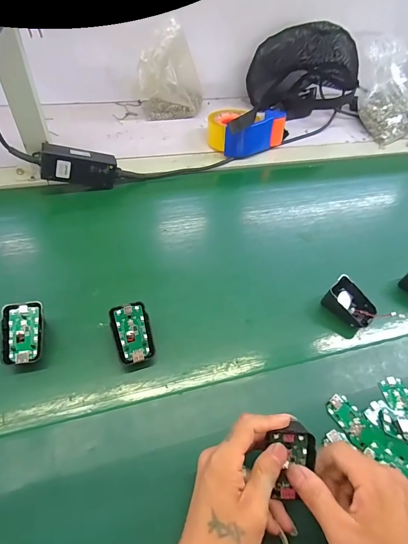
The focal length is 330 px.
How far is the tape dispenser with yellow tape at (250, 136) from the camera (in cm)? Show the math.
Edge pixels: (207, 133), (283, 135)
True size ≈ 15.9 cm
Size in pixels = sqrt((283 - 207)^2 + (135 - 133)^2) = 76 px
Depth = focal length * true size / size in pixels = 330 * 15.9 / 76 = 69.0 cm
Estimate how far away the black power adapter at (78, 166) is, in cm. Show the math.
Edge pixels: (40, 160), (117, 175)
True size ≈ 12.9 cm
Size in pixels = sqrt((117 - 40)^2 + (175 - 160)^2) = 78 px
Depth = focal length * true size / size in pixels = 330 * 12.9 / 78 = 54.6 cm
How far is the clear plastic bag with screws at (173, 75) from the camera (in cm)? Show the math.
Edge pixels: (166, 22), (193, 117)
True size ≈ 20.9 cm
Size in pixels = sqrt((193 - 166)^2 + (117 - 22)^2) = 99 px
Depth = focal length * true size / size in pixels = 330 * 20.9 / 99 = 69.7 cm
